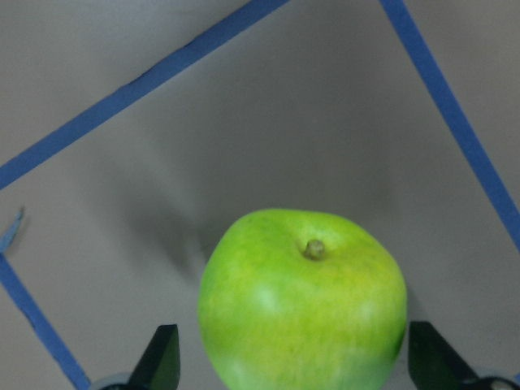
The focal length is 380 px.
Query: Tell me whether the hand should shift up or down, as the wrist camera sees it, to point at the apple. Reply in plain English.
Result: Up in the wrist-cam view.
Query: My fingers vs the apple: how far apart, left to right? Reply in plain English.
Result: Best guess: 0.3 cm to the right.
